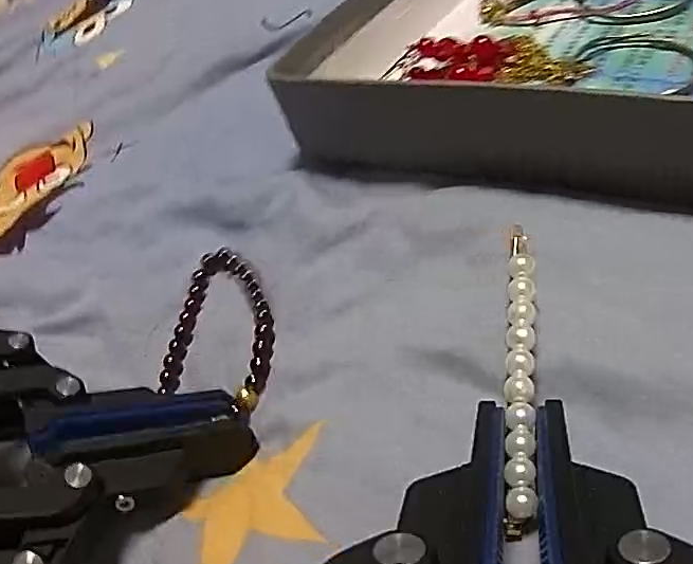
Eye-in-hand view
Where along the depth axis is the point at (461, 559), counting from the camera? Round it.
8 cm
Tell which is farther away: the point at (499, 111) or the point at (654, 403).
the point at (499, 111)
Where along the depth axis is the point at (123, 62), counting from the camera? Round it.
40 cm
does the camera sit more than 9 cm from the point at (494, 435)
yes
